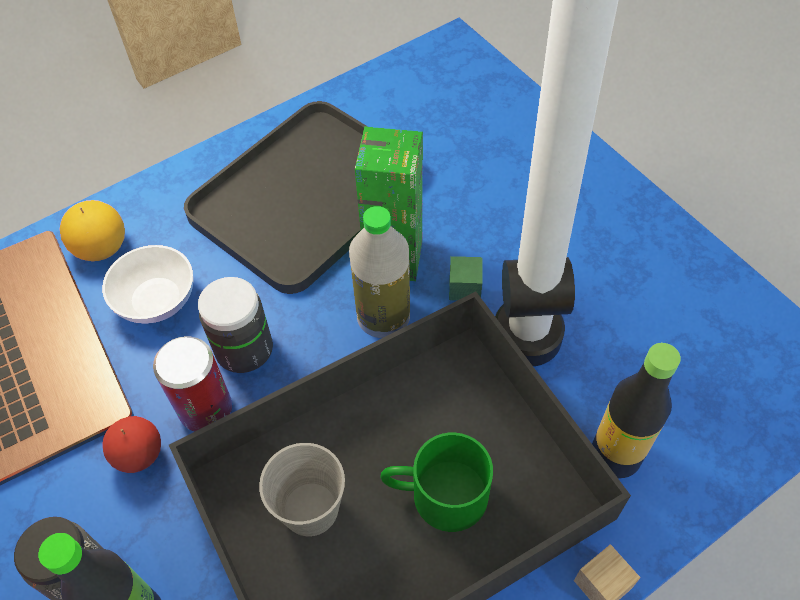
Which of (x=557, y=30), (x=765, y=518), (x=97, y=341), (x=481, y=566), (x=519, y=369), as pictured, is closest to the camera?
(x=557, y=30)

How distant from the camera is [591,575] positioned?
85.8cm

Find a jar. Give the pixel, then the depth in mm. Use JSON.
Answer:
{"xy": [235, 324], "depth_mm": 955}

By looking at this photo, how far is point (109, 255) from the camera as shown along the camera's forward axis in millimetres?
1127

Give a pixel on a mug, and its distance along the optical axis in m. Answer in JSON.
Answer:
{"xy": [447, 481], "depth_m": 0.955}

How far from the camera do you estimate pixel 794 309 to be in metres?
1.082

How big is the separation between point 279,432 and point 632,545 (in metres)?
0.424

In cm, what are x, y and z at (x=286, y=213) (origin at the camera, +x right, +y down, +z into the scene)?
(-16.2, -12.3, 118.5)

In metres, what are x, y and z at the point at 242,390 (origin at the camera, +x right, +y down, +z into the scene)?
(-0.195, 0.112, 1.034)

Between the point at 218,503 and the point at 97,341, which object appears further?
the point at 97,341

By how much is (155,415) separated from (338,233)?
0.348 meters

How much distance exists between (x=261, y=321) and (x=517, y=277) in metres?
0.306

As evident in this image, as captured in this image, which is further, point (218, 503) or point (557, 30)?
point (218, 503)

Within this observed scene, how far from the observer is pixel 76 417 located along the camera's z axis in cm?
100.5

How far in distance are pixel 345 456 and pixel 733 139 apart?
5.383 feet

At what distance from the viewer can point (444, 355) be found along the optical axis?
1.052 m

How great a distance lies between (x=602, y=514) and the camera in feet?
2.849

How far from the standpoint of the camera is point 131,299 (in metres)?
1.107

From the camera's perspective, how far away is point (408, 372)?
103.9 centimetres
